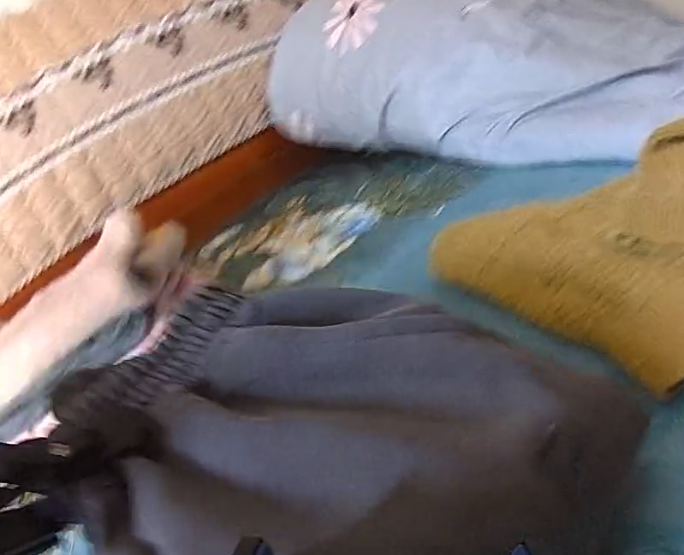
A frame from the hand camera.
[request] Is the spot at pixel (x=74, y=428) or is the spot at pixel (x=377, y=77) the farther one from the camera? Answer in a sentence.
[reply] The spot at pixel (x=377, y=77), it's more distant.
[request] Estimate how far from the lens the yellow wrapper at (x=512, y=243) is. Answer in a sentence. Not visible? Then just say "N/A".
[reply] N/A
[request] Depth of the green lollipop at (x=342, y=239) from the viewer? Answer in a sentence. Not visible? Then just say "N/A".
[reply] N/A
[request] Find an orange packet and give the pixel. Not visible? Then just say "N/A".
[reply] N/A
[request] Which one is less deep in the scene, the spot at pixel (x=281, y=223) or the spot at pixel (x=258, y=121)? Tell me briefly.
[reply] The spot at pixel (x=281, y=223), I think.
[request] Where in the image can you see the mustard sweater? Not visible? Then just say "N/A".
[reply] (x=660, y=261)
